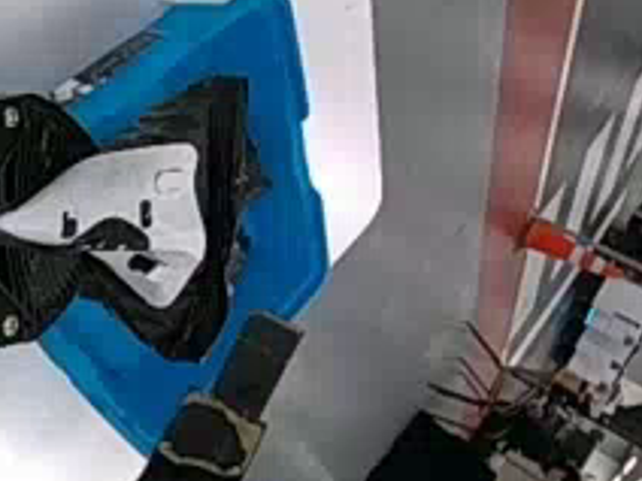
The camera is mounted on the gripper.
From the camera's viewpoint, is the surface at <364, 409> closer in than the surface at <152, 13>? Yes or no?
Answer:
no
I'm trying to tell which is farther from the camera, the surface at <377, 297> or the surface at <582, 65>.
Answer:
It's the surface at <582, 65>.
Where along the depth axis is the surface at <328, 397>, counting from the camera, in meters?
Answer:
I'd say 3.32 m.
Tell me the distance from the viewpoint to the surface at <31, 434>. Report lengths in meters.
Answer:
Maybe 0.50 m.
